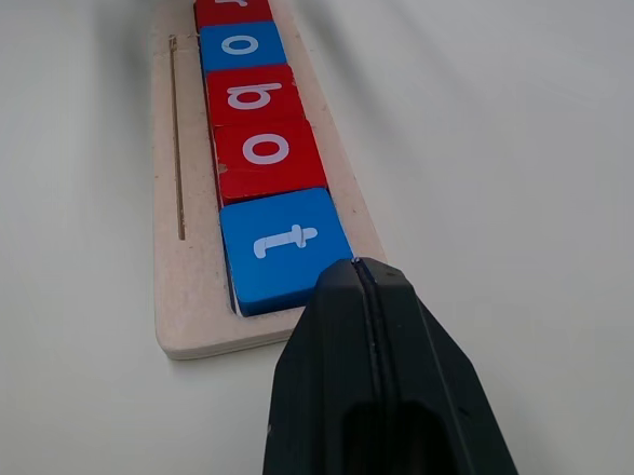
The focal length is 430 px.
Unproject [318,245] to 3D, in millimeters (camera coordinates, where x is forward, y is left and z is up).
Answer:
(114, 0, -2)

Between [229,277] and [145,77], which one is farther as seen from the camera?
[145,77]

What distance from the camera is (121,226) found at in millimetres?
137

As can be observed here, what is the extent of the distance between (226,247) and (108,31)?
0.495ft

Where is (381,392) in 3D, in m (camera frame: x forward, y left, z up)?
(0.061, -0.009, -0.022)

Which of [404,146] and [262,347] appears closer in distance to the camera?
[262,347]

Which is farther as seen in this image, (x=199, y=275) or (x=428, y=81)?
(x=428, y=81)

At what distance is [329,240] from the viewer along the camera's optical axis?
0.115 m

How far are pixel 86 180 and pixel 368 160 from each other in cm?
10.1

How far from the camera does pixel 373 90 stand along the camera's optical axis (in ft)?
0.596

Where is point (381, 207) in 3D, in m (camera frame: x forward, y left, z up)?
(0.145, -0.022, 0.010)

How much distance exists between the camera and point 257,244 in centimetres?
11.4

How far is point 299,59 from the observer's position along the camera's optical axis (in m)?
0.176

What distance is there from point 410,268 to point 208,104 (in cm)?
8.9

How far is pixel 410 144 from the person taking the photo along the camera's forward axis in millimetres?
164

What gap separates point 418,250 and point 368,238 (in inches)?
0.77

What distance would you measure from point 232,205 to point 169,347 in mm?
41

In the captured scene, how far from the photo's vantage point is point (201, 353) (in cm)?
10.9

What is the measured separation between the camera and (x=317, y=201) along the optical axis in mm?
123

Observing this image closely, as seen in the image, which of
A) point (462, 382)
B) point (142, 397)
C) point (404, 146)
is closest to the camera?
point (462, 382)

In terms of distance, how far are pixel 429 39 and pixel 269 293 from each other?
16.4 cm

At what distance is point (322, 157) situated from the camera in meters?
0.144

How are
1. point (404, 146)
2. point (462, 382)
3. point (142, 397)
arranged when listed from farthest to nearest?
point (404, 146) → point (142, 397) → point (462, 382)
